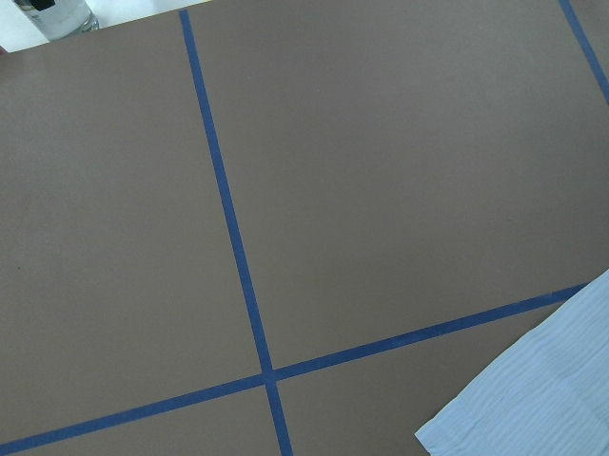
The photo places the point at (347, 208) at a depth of 16.9 inches.
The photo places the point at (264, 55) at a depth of 18.5 inches.
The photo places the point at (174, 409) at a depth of 15.4 inches.
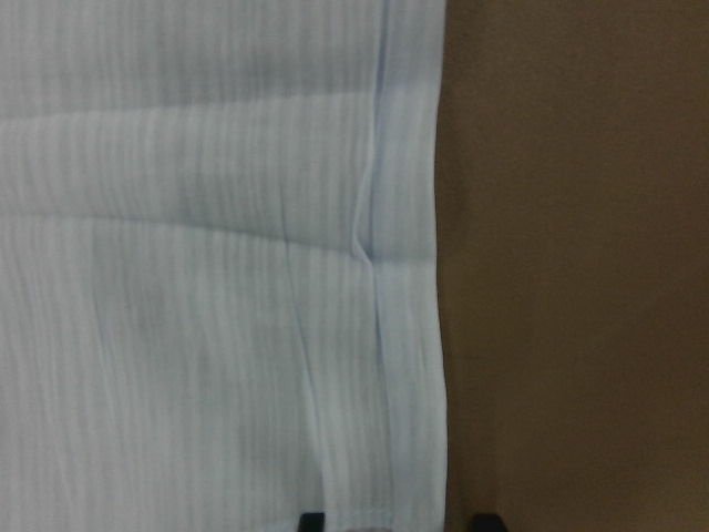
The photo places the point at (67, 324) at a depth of 6.0 inches.
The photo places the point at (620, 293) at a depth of 5.4 inches.
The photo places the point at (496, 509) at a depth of 5.9 inches.
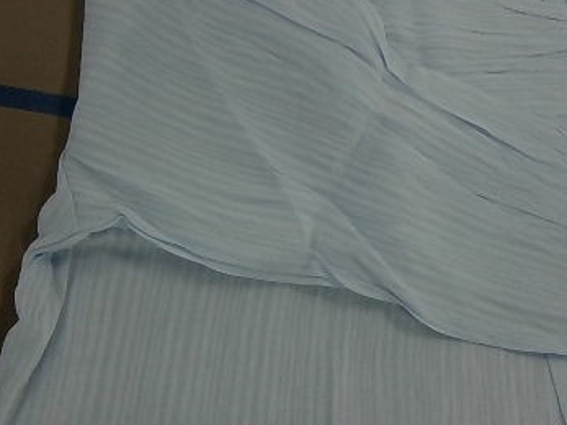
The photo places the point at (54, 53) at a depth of 14.0 inches.
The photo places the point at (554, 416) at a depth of 15.1 inches.
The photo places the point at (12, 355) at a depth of 12.8 inches.
